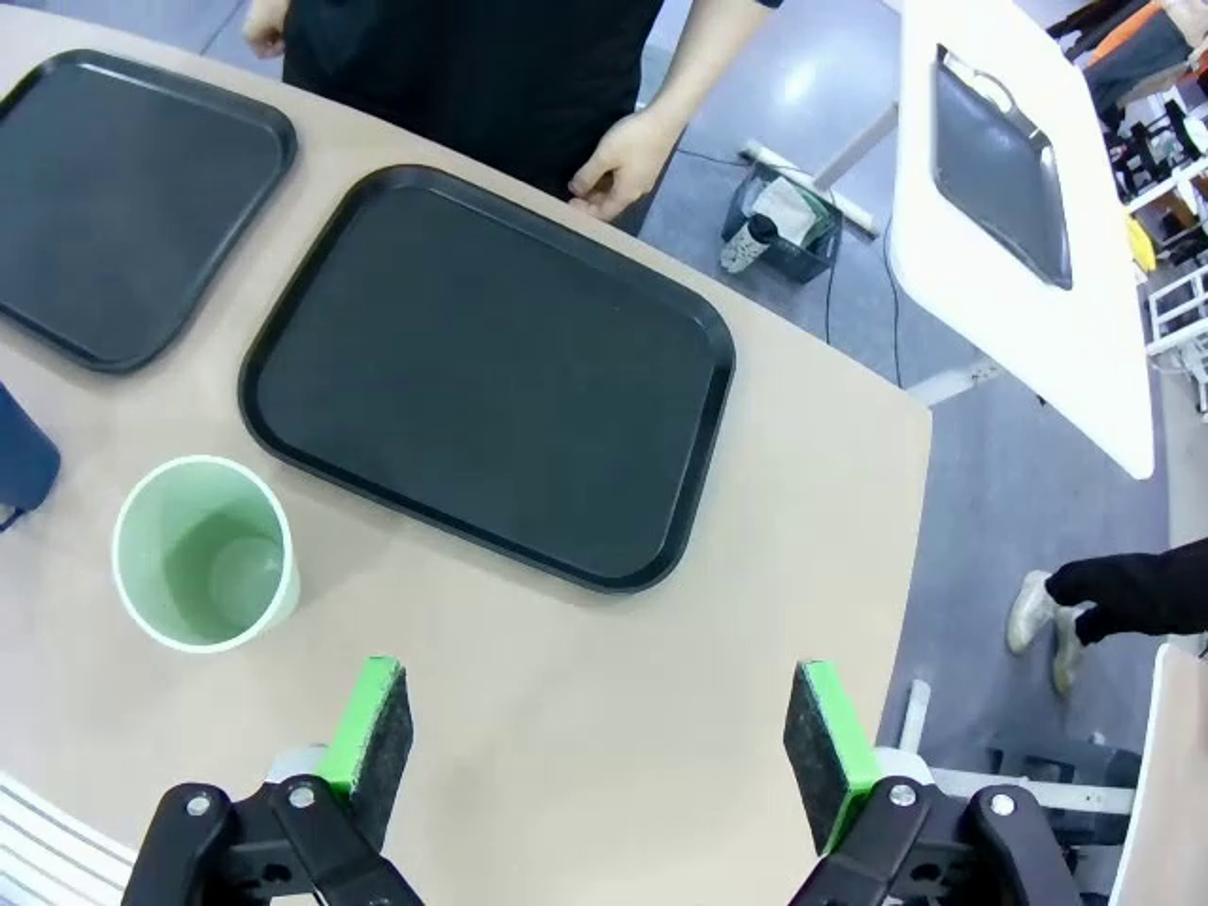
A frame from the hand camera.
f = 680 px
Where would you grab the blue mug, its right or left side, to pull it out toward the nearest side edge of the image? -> left
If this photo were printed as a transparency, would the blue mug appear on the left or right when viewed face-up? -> left
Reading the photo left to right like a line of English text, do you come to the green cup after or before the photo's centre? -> before
